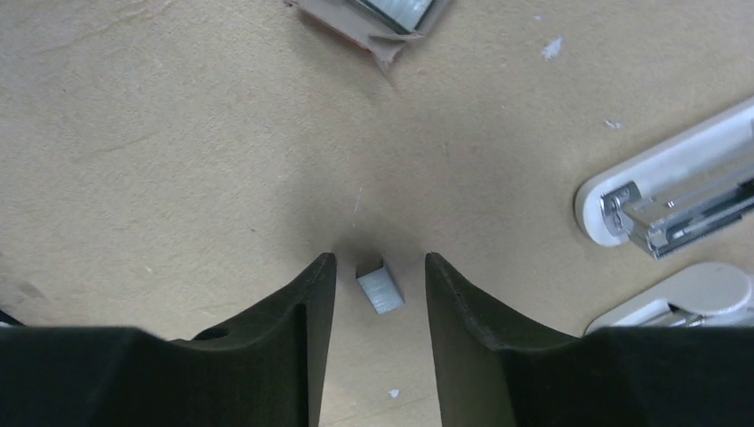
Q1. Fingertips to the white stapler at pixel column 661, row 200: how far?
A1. 10.1 centimetres, roughly.

